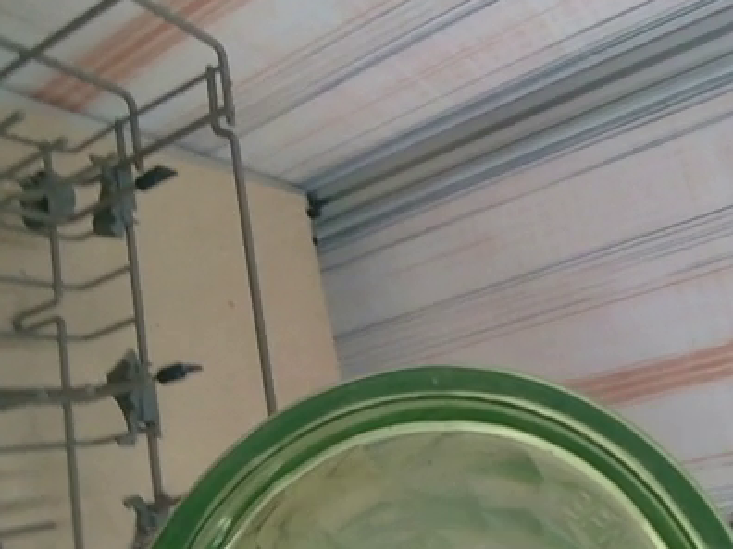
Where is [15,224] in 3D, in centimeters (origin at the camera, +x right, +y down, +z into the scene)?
(-20.5, -2.9, 45.0)

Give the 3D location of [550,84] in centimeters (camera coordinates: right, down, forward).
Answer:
(16.1, -16.6, 62.3)

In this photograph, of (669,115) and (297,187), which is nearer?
(669,115)

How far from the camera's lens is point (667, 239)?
0.59 m

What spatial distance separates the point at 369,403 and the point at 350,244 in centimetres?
66.3

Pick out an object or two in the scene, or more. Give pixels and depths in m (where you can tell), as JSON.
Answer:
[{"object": "striped wall", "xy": [696, 154], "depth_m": 0.579}, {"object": "dish rack", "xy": [243, 246]}]

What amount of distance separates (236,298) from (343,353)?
0.19 metres

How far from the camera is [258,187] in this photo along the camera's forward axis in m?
0.66

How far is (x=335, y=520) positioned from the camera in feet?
0.32

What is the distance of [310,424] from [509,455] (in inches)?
1.04

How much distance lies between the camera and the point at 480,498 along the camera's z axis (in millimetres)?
96

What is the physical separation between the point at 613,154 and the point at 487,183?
12.0 cm

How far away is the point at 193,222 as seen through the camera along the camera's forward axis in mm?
577

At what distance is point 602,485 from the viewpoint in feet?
0.28

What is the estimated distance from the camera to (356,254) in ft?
2.47

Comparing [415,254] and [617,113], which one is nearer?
[617,113]

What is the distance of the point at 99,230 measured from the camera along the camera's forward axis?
1.361 feet

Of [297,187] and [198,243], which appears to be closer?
[198,243]
